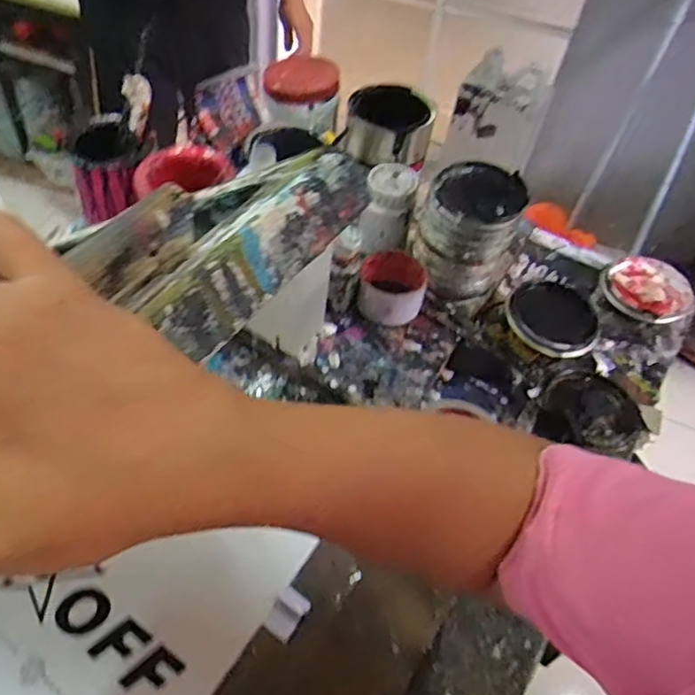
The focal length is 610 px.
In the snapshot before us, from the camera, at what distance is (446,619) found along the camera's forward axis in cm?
54.4

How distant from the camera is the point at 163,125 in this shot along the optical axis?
1250mm

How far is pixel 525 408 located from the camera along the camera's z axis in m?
0.702

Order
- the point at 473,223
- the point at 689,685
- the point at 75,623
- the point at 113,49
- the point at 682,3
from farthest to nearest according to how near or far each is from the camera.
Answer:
the point at 682,3 → the point at 113,49 → the point at 473,223 → the point at 75,623 → the point at 689,685

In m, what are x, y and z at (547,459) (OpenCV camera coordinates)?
(0.107, 0.062, 0.352)

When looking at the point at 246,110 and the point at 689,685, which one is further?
the point at 246,110

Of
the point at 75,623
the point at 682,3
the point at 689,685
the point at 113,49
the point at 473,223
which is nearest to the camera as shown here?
the point at 689,685

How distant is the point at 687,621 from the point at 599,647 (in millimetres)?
44

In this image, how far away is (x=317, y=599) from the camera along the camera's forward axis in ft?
1.777

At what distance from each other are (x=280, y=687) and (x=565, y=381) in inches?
17.67

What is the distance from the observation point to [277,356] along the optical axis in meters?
0.699

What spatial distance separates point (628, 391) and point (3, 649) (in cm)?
69.1

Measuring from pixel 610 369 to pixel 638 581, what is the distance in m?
0.505

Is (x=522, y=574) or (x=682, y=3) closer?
(x=522, y=574)

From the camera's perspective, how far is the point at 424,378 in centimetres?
70.3

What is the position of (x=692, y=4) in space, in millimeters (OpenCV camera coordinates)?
(795, -803, 1579)

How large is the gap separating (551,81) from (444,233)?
1.600m

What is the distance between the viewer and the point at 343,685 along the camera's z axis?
0.507m

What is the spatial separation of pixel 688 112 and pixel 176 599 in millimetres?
1664

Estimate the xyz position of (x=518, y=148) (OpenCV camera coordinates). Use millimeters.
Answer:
(186, -223, 724)

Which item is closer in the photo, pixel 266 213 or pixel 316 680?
pixel 266 213

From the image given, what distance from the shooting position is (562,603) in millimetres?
309

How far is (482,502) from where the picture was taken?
0.325 m
